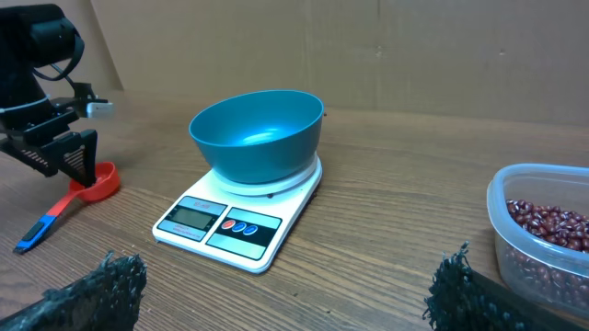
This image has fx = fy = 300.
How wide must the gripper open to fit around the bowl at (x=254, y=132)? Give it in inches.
5.4
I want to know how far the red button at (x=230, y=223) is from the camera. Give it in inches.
13.0
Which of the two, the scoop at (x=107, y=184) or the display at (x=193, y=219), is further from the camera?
scoop
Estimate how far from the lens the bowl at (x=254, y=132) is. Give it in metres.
0.452
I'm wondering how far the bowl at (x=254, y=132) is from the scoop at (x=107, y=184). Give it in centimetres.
22.6
